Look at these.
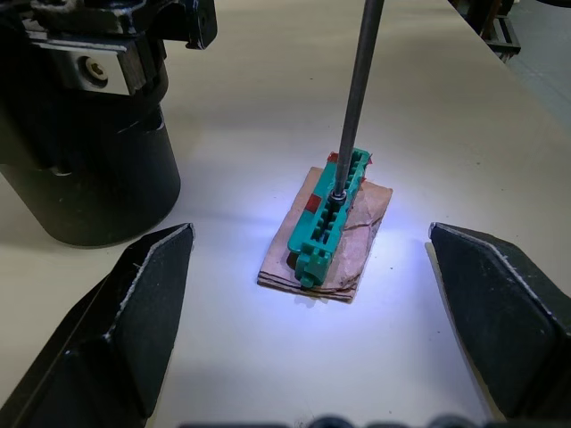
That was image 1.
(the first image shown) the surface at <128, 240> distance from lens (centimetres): 10.8
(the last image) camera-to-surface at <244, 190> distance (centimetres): 12.4
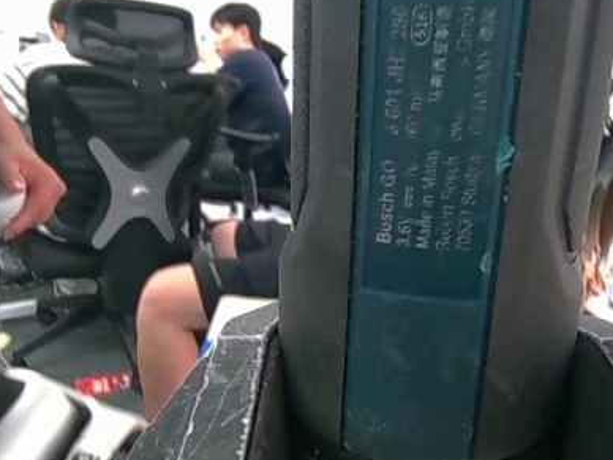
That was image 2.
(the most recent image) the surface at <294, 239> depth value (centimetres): 7.3
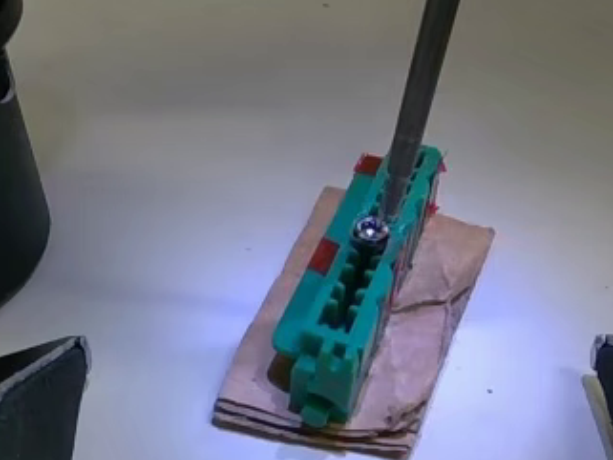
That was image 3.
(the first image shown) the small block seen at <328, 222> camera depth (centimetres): 9.7
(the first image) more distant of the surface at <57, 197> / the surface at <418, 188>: surface at <418, 188>
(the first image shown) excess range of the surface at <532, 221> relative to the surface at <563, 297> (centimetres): 5.1
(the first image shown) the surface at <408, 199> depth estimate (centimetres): 12.1
